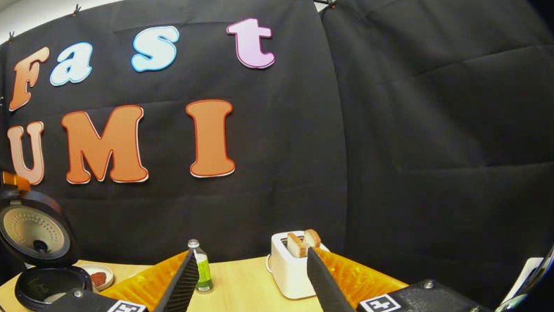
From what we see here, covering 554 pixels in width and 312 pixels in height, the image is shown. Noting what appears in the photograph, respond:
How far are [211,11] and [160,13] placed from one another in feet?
0.753

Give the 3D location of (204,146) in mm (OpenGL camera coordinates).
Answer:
(-259, 37, -775)

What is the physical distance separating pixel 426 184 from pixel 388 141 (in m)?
0.236

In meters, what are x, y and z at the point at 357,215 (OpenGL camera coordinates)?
(0.348, -0.288, -0.890)

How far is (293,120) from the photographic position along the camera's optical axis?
89.0cm

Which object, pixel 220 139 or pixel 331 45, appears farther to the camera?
pixel 331 45

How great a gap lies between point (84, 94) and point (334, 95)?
105.6cm

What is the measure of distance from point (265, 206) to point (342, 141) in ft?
1.494

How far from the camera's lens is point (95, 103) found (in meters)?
0.618

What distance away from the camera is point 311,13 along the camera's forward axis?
0.940 metres

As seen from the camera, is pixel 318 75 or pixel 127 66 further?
pixel 318 75

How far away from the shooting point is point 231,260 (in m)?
0.827

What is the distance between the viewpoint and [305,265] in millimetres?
478

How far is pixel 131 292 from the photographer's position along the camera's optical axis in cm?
7.4

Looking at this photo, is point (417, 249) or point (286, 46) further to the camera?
point (286, 46)

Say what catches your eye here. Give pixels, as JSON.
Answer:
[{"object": "rice cooker", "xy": [41, 246]}]

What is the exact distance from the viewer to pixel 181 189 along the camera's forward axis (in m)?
0.755

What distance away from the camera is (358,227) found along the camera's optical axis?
0.877 m
